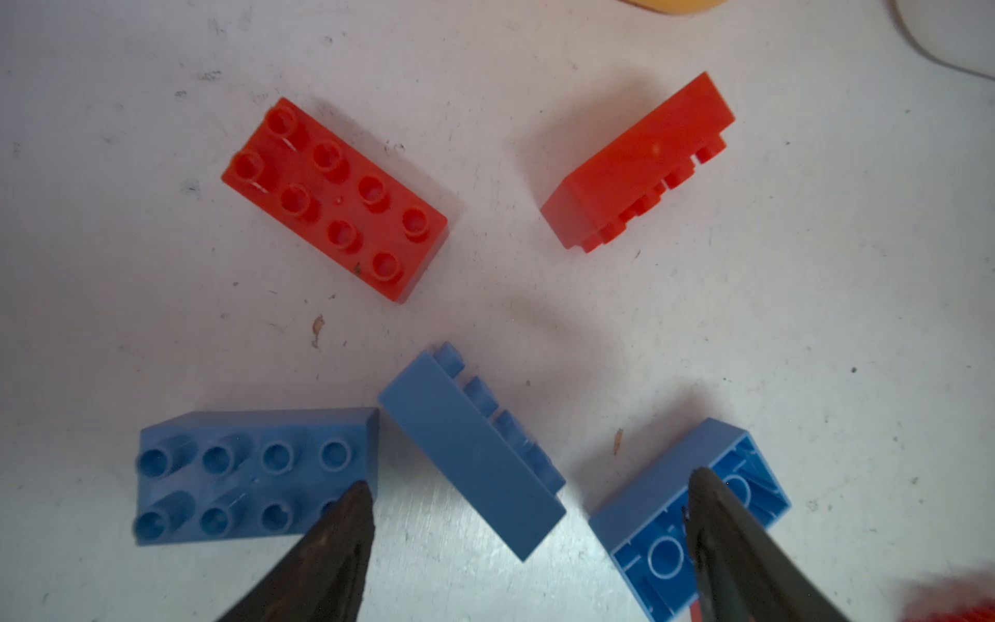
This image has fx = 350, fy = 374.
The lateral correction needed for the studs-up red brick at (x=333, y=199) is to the left.
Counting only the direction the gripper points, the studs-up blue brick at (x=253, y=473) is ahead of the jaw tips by 0.013 metres.
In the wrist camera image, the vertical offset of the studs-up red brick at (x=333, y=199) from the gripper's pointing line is 0.066 metres up.
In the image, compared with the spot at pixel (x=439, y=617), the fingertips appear higher.
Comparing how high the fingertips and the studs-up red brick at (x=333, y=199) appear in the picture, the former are lower.
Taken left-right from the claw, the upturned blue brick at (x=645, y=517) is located 0.034 metres right.
